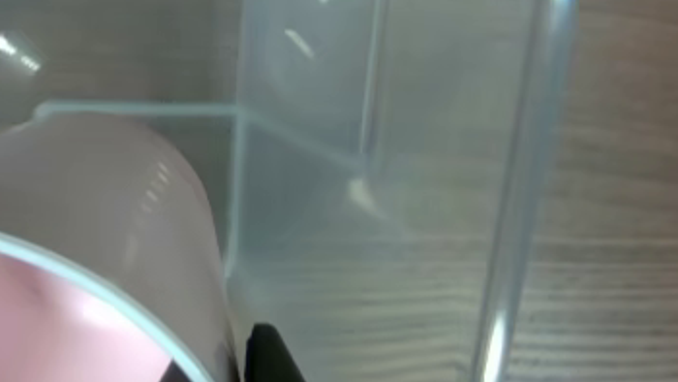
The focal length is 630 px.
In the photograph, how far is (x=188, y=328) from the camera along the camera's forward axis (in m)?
0.08

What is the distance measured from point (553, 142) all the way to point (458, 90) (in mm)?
51

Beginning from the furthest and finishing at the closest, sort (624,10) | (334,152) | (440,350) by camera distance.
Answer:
1. (440,350)
2. (624,10)
3. (334,152)

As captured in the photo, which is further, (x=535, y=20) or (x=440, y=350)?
(x=440, y=350)

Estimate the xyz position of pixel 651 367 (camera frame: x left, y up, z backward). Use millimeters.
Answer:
(-148, -84, -338)

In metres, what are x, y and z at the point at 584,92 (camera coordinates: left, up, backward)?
(-0.098, 0.041, -0.270)

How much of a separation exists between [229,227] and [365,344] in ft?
0.27

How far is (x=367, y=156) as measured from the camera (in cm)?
24.4

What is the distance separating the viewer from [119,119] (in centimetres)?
20.5

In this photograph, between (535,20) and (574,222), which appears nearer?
(535,20)

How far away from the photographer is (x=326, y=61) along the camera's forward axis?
0.23 meters

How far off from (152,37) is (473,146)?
0.13 metres

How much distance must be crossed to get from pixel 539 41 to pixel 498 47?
0.058ft

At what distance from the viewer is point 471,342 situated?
0.962 feet

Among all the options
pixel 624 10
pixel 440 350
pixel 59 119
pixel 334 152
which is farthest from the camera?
pixel 440 350

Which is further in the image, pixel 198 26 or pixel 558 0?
pixel 558 0

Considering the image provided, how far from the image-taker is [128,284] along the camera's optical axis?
72 mm

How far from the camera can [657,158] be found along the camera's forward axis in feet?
0.97

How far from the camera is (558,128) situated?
0.27 meters

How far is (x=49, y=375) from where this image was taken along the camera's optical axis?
138 millimetres

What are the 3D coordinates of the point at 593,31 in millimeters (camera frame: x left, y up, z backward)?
(-99, 64, -262)

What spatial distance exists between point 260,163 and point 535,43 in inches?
4.62

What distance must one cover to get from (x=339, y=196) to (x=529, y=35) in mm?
96
